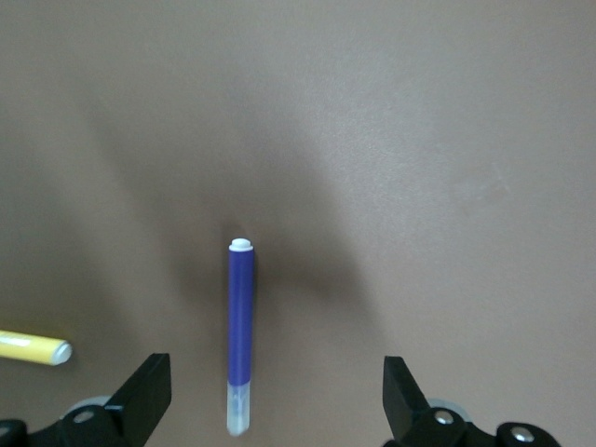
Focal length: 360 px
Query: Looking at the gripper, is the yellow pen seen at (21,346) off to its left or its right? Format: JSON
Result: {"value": "left"}
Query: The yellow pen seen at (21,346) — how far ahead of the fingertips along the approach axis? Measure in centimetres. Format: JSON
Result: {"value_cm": 7.6}
